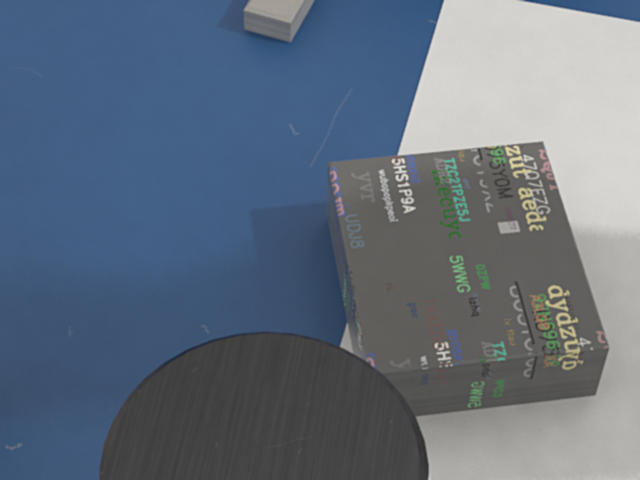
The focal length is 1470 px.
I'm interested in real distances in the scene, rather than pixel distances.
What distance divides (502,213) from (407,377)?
6.8 cm

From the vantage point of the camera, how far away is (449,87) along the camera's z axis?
0.540 meters

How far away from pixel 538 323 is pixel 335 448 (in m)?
0.158

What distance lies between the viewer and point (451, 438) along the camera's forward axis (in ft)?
1.468

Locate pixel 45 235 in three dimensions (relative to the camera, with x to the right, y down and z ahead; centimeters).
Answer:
(-9.2, -0.2, 49.5)

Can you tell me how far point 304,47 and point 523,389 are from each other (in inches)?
6.77

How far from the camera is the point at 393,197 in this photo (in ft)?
1.544

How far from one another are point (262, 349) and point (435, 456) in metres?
0.146

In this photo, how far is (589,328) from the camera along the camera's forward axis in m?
0.440

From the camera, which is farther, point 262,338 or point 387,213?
point 387,213

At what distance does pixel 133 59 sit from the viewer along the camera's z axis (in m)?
0.548

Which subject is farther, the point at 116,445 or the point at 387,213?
the point at 387,213

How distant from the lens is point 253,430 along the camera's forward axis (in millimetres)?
299

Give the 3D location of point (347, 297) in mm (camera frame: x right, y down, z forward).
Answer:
(9, 18, 465)

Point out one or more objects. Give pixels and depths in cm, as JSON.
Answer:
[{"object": "box", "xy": [465, 278], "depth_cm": 45.1}]

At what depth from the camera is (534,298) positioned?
44.6cm

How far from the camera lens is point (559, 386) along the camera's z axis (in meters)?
0.449

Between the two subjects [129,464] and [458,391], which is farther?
[458,391]
